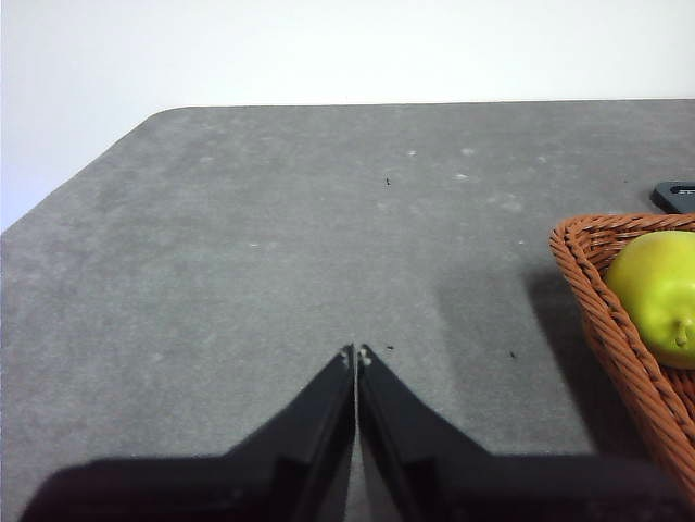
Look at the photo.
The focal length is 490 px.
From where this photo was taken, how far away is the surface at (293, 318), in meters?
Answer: Around 0.333 meters.
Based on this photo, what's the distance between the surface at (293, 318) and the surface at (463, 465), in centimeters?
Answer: Estimated: 28.3 centimeters.
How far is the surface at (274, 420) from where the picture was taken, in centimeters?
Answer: It's about 9.0 centimeters away.
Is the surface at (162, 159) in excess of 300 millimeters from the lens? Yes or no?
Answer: yes
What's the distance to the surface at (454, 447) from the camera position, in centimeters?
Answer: Looks like 8.0 centimeters.
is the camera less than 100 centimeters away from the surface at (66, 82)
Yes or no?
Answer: yes
